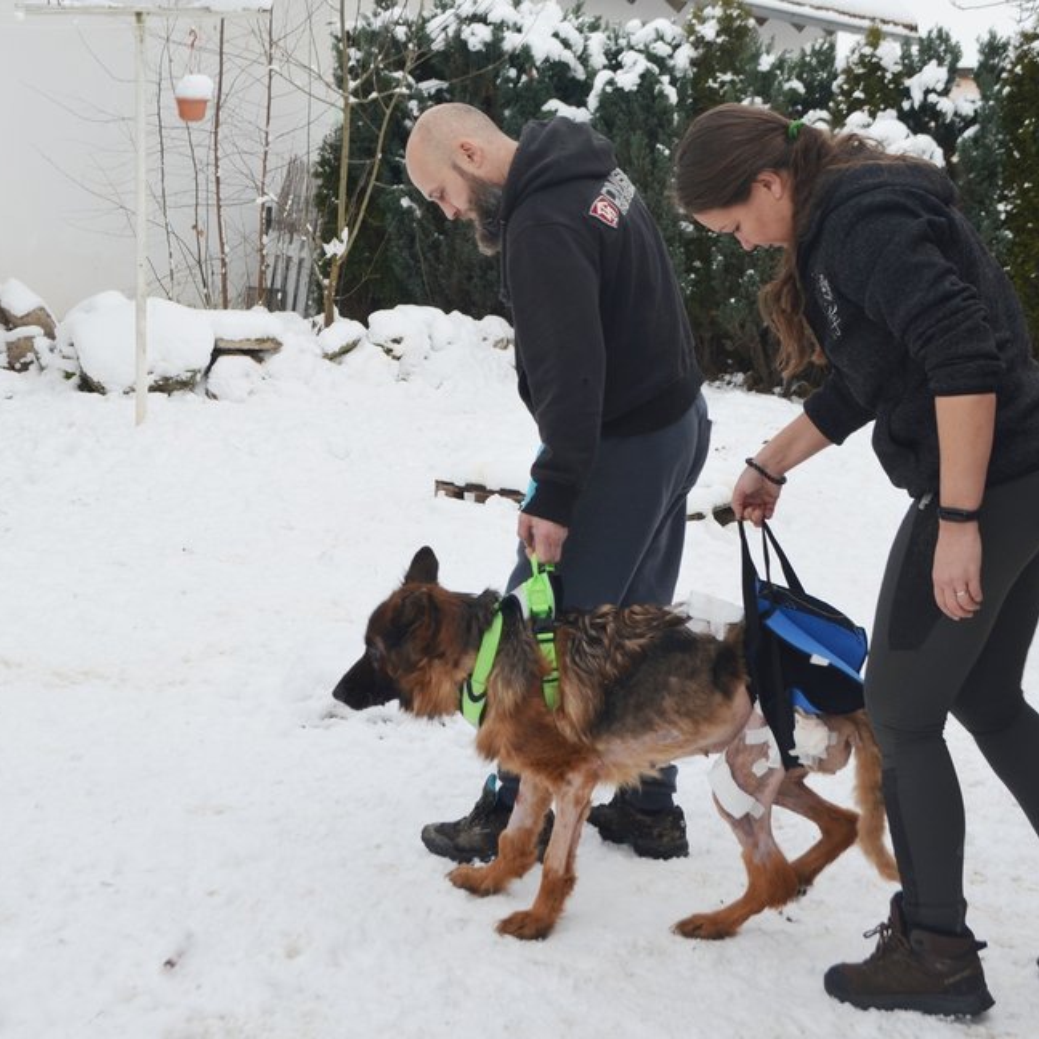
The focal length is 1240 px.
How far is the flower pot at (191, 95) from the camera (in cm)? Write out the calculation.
Opposite edges: (194, 73), (194, 123)
Real size ≈ 36.9 cm
Apparent size = 123 - 73 = 50 px
Depth = focal length × real size / apparent size = 1240 × 36.9 / 50 = 915.1 cm
